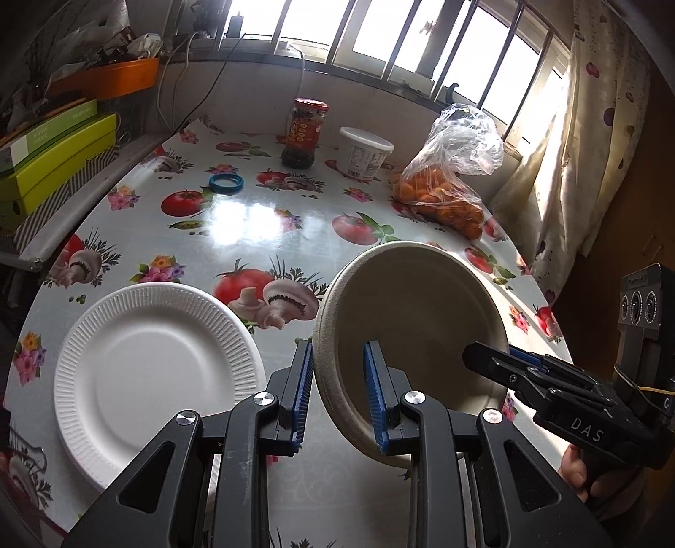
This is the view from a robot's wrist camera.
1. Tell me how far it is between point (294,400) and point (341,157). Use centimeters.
about 50.7 cm
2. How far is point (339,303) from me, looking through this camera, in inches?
about 4.9 in
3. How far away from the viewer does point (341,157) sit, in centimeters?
about 48.9 cm
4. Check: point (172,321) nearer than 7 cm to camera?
no
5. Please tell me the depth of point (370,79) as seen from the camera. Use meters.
about 0.481 m
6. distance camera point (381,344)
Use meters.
about 0.164 m
